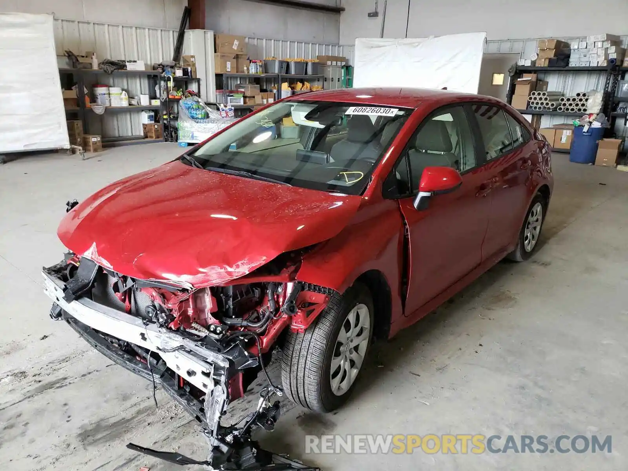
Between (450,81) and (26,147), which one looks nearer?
(26,147)

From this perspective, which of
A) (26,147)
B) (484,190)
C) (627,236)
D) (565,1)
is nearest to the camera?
(484,190)

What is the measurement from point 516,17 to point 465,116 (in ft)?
31.7

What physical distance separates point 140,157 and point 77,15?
3.13m

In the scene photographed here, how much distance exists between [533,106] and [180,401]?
10173mm

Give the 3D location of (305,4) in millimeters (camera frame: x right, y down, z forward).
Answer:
(-231, -6312, 13039)

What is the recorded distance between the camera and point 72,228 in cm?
208

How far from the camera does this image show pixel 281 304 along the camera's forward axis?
6.03 ft

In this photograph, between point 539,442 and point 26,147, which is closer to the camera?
point 539,442

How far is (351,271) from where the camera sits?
1913mm

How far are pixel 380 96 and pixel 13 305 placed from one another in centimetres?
264

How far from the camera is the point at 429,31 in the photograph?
12336mm

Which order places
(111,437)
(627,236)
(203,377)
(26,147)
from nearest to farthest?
(203,377), (111,437), (627,236), (26,147)

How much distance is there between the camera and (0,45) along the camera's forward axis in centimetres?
720

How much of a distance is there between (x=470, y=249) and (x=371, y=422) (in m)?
1.23

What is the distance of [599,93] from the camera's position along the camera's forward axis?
9227 millimetres

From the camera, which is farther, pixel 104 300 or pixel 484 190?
pixel 484 190

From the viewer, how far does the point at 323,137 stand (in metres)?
2.62

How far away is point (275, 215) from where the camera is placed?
191 cm

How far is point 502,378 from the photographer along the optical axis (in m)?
2.50

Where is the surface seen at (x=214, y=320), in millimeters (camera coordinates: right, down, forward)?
(-377, 322, 1815)

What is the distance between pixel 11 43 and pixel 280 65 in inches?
240

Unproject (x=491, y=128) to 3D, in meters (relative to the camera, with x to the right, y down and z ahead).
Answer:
(1.15, -0.69, 3.09)
